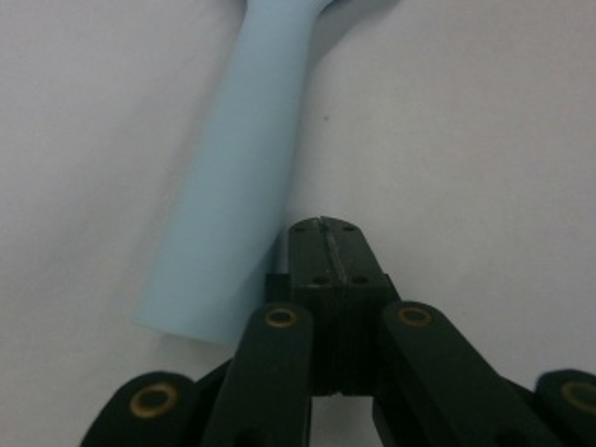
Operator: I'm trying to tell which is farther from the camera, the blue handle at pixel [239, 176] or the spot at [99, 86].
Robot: I'd go with the spot at [99, 86].
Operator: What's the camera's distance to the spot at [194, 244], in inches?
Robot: Estimated at 4.0 in.
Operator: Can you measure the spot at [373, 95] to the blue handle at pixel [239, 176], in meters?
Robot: I get 0.056 m.
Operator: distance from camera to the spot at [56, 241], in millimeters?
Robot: That's 121 mm.
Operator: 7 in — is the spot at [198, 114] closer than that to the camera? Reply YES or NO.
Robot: YES
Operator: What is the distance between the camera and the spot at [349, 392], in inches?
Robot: Somewhere near 3.1 in.
